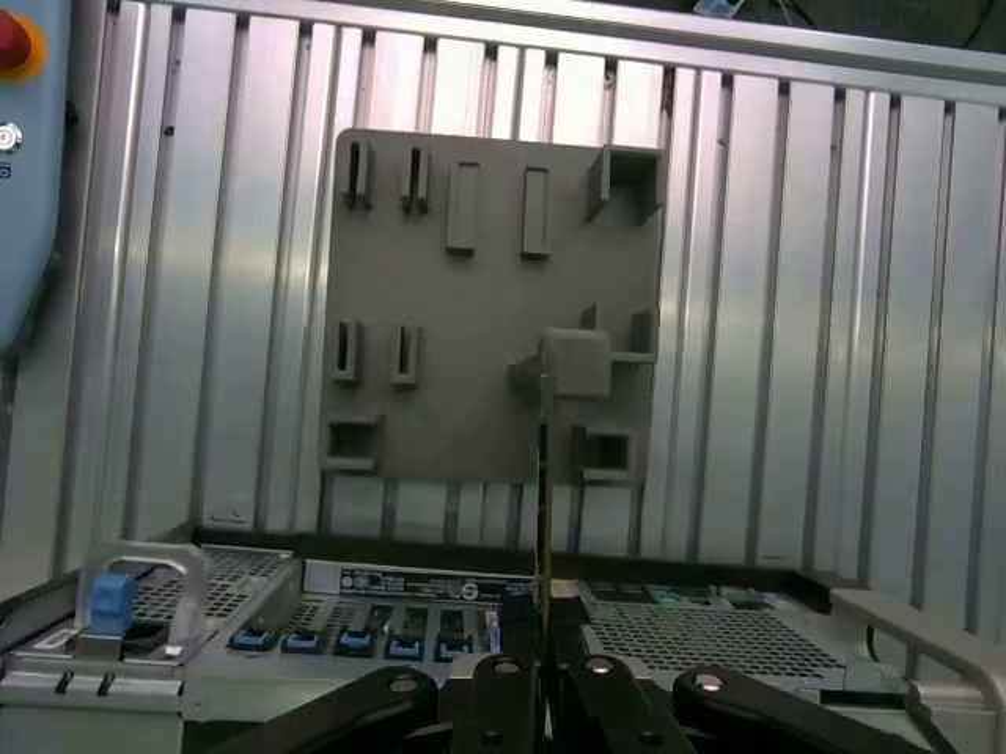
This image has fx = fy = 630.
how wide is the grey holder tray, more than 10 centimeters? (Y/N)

Y

